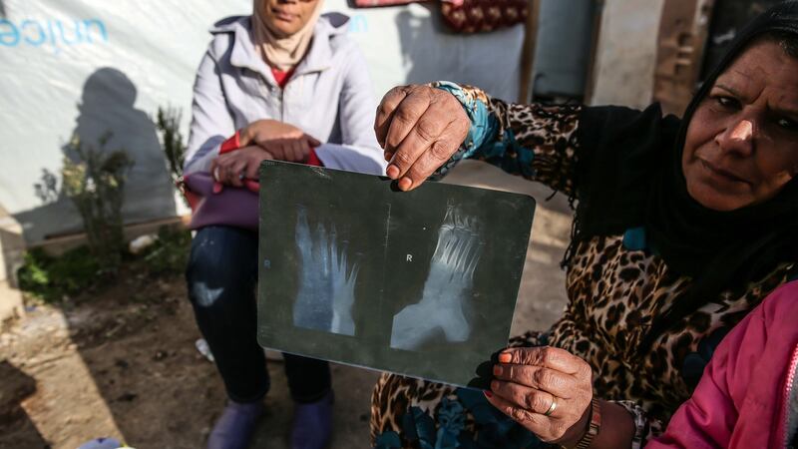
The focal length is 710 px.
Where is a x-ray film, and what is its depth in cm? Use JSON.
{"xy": [389, 270], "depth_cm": 79.5}
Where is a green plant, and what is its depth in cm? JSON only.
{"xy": [98, 196], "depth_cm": 184.4}
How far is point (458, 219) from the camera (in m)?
0.774
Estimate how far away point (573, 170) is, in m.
1.023
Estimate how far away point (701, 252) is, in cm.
84.6
